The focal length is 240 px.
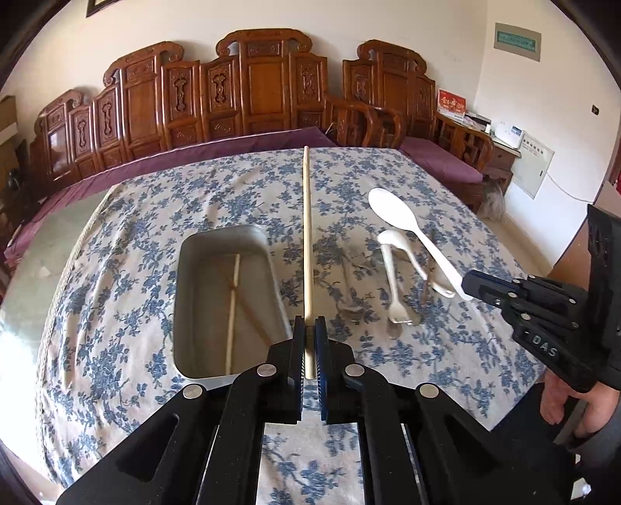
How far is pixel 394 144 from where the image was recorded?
84.2 cm

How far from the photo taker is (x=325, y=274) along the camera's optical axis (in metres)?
0.35

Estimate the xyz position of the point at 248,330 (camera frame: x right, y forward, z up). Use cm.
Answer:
(-7.6, 27.8, -8.1)

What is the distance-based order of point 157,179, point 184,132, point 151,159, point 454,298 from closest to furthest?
point 454,298 → point 157,179 → point 151,159 → point 184,132

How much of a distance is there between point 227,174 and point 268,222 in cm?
24.5

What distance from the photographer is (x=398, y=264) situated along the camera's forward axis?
37.0cm

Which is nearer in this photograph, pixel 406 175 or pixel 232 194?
pixel 232 194

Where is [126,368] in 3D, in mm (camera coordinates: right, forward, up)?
(-237, 218, -134)

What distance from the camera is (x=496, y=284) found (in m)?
0.15

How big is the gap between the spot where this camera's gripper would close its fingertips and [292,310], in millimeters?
176

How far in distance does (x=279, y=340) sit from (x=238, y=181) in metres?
0.40

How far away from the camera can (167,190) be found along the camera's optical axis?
50.3 centimetres

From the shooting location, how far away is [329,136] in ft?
3.63

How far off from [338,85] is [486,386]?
152.4 cm

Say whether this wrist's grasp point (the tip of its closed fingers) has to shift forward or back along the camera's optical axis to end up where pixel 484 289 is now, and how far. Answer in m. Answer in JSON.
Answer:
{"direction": "forward", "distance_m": 0.024}

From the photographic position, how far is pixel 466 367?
0.812ft

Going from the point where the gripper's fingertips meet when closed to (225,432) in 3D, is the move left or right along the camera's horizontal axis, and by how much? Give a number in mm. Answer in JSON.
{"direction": "left", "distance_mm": 23}

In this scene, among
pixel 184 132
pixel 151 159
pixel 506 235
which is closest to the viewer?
pixel 151 159

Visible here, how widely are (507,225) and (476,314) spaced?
175.5 cm

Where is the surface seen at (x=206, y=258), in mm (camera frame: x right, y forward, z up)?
(-158, 340, 8)

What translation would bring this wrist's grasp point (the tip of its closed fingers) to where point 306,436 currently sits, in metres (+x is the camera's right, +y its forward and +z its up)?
(-0.003, 0.067, -0.140)

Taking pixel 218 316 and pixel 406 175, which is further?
pixel 406 175

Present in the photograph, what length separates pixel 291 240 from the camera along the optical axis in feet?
1.29

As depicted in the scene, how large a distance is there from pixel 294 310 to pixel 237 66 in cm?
131.3

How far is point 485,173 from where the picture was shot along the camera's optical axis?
1.17 metres

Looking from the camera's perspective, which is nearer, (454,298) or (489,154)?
(454,298)
